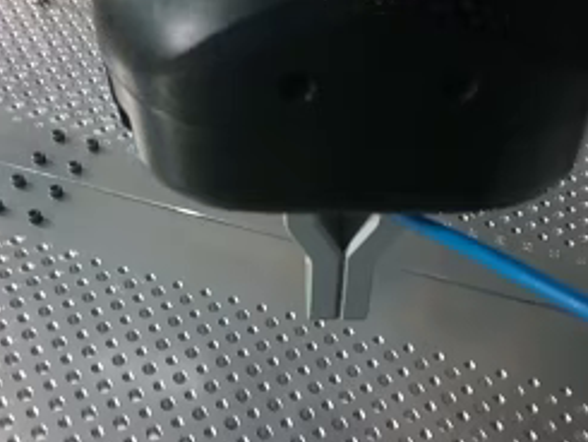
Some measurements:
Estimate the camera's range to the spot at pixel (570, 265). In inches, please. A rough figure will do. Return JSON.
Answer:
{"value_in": 21}
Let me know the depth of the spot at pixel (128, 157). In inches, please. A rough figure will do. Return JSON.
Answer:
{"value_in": 23}
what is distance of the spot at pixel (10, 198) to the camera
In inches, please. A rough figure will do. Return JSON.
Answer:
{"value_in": 21}
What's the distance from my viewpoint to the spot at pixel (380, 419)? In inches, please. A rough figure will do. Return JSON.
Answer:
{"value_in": 17}
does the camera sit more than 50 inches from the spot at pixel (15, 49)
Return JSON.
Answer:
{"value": false}
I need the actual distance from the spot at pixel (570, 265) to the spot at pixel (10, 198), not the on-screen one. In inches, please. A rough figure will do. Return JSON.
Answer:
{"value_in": 16}
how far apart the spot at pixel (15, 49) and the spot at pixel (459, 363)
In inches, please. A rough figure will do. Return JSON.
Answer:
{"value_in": 19}
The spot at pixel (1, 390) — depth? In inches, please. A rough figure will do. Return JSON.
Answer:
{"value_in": 17}
